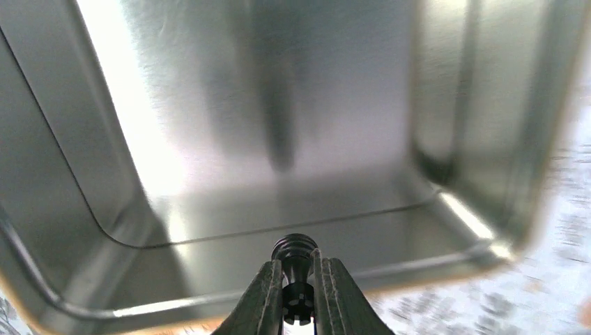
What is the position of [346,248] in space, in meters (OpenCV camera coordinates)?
(0.025, 0.039, 0.150)

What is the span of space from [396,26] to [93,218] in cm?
16.2

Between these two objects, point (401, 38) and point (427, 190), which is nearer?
point (401, 38)

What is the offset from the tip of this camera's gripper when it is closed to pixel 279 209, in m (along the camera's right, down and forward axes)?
(-0.011, -0.014, 0.059)

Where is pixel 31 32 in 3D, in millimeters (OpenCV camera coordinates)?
(-99, -51, 110)

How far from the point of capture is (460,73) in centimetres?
13.5

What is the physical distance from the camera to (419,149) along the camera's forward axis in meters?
0.15

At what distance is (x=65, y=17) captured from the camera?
109mm

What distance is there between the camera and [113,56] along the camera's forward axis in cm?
11.7

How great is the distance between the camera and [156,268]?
143mm

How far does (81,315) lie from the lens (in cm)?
11.3

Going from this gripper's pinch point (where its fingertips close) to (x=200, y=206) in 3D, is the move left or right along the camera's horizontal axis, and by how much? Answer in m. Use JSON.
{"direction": "left", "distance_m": 0.050}

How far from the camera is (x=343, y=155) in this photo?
0.14 m

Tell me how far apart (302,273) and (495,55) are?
128 millimetres

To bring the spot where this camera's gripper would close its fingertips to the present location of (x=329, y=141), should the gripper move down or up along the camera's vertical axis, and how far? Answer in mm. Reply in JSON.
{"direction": "up", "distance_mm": 47}

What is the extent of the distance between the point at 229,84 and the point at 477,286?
20.1cm

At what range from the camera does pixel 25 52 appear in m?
0.11

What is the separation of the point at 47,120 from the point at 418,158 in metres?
0.17

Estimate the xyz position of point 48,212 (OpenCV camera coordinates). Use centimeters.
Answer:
(-9.7, 1.7, 11.6)

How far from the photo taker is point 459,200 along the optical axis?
0.16m

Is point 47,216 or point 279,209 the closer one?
point 47,216

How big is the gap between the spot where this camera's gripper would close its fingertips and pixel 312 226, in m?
0.06

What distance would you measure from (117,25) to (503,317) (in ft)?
0.95

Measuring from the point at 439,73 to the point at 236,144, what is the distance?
9.7 cm

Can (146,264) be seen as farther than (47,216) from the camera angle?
Yes
